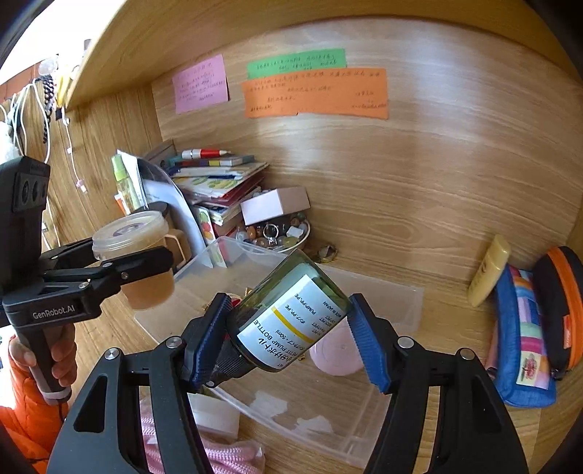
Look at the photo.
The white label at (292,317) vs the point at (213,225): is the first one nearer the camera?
Yes.

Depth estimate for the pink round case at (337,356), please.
The distance from the camera to the pink round case at (337,356) is 0.18 m.

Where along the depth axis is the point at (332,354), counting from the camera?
The camera sees the point at (332,354) at a depth of 0.18 m.

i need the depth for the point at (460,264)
The depth of the point at (460,264) is 0.26 m.

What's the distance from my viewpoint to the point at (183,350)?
The camera's distance to the point at (183,350) comes out to 0.07 m.

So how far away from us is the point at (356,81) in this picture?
In camera coordinates, the point at (356,81) has a depth of 0.21 m.

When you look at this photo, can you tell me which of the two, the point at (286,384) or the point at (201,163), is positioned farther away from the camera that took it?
Of the pair the point at (286,384) and the point at (201,163), the one farther out is the point at (201,163).

